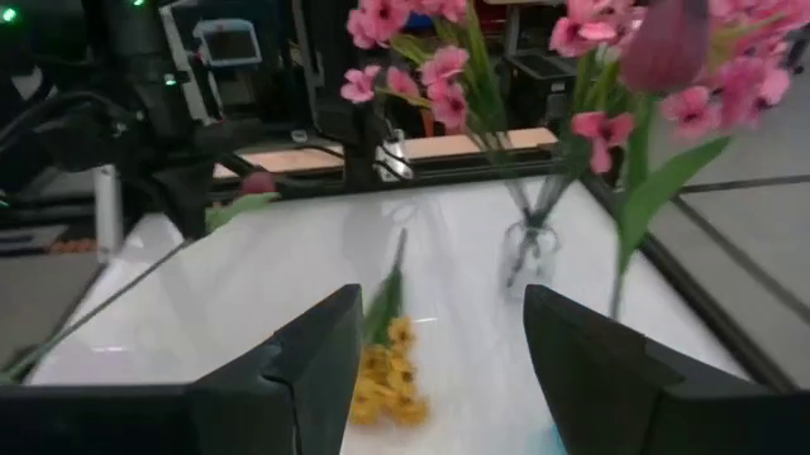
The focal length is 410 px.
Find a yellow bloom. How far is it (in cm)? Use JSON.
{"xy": [400, 329], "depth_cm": 39.8}
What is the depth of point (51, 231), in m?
0.629
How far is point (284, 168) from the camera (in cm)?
74.3
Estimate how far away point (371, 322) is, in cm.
44.0
